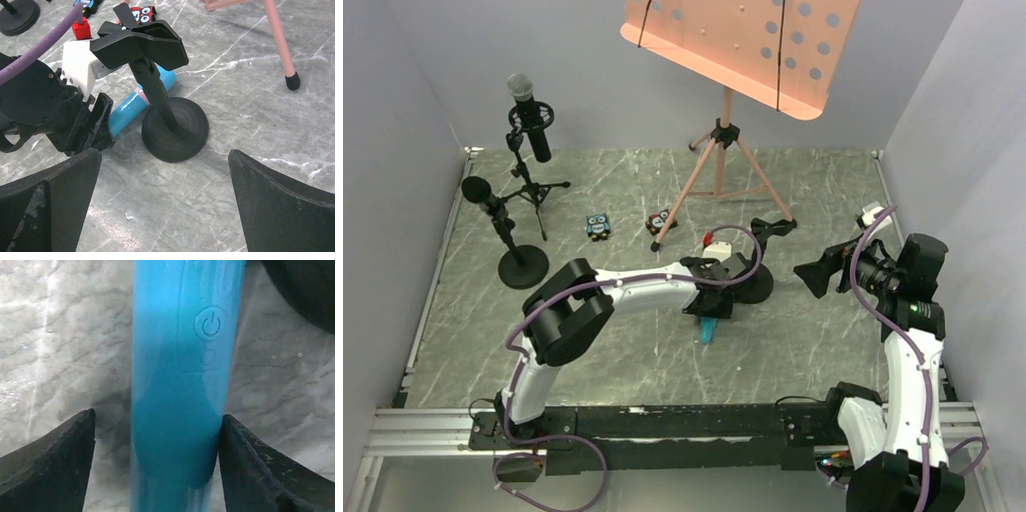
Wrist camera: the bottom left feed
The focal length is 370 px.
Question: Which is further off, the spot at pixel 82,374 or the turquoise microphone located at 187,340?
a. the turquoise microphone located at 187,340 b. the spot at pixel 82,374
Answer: b

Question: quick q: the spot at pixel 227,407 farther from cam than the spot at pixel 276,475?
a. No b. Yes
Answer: b

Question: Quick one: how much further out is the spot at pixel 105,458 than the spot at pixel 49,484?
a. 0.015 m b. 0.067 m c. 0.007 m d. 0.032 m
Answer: b

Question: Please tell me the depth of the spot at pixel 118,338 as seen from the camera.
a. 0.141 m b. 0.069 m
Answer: a

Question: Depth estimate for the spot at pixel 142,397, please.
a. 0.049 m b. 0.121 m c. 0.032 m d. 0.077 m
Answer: b

